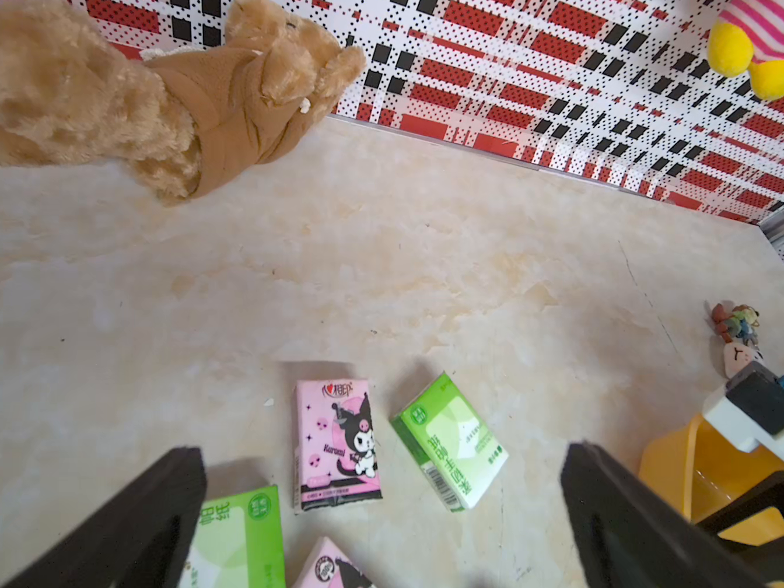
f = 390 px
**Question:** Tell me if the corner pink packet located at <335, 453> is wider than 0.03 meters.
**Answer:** yes

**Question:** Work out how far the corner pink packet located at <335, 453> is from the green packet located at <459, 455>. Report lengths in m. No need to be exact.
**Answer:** 0.09 meters

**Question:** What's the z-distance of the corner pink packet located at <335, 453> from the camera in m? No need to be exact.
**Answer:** 0.25 meters

